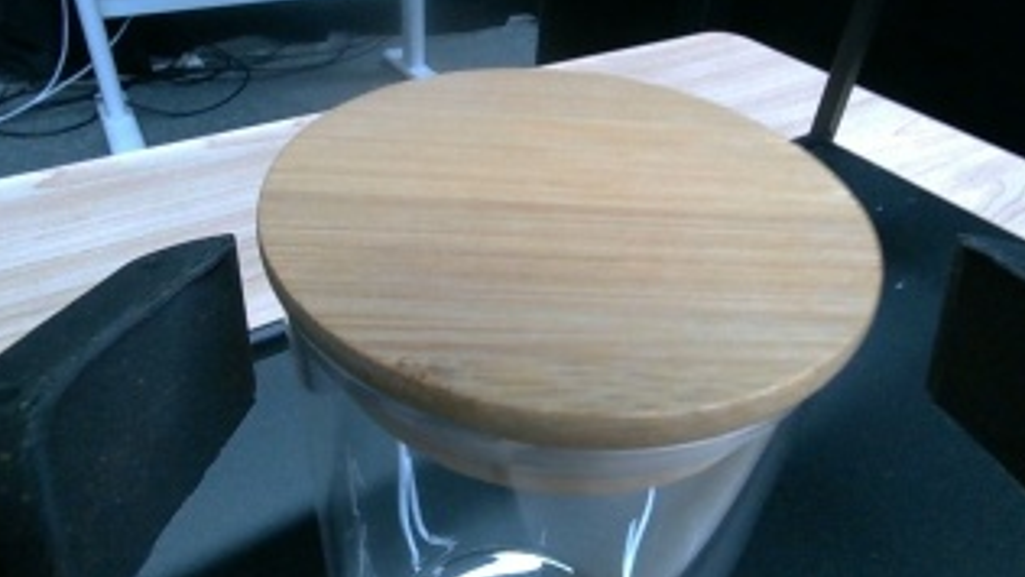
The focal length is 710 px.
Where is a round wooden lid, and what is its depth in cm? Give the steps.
Location: (569, 257)
Opposite edges: (261, 239), (876, 280)
Size in pixels = √((876 - 261)² + (280 - 239)²) = 616 px
True size ≈ 6.1 cm
Distance from the camera = focal length · true size / size in pixels = 710 · 6.1 / 616 = 7.0 cm
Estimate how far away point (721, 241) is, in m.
0.074
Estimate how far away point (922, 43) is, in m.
0.906
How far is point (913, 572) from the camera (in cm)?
18.2
